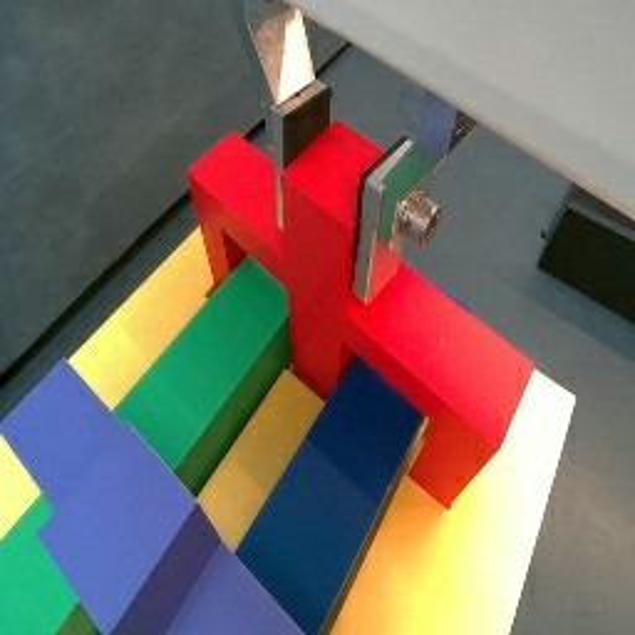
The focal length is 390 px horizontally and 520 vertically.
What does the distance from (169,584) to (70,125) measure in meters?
0.283

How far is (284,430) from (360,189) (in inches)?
4.19

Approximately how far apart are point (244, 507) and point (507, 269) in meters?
0.252

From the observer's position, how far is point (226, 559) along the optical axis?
128mm

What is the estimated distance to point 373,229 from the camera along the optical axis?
118 mm

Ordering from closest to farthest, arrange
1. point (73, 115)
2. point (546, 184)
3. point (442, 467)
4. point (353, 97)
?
point (442, 467) < point (73, 115) < point (546, 184) < point (353, 97)

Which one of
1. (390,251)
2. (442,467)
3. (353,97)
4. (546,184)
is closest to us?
(390,251)

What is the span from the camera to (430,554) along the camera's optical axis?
0.551ft

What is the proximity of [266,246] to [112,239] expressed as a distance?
0.653 feet

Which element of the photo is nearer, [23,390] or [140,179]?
[23,390]

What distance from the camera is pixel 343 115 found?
0.412 meters

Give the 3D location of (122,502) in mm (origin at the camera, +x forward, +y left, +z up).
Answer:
(104, 50, -37)

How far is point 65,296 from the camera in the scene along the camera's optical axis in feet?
0.940

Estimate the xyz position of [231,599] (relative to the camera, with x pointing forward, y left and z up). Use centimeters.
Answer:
(12.3, 2.5, -6.7)

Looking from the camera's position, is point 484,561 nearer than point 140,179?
Yes

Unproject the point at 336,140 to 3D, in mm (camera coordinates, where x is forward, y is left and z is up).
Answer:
(140, -9, 49)

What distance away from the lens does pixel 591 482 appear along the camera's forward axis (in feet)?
0.769

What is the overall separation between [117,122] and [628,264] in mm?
389

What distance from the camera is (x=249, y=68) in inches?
15.18

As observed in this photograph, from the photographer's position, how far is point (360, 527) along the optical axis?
0.141 m

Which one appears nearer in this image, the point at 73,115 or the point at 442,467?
the point at 442,467

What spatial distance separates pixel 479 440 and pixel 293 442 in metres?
0.090

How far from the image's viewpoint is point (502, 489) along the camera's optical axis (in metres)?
0.180
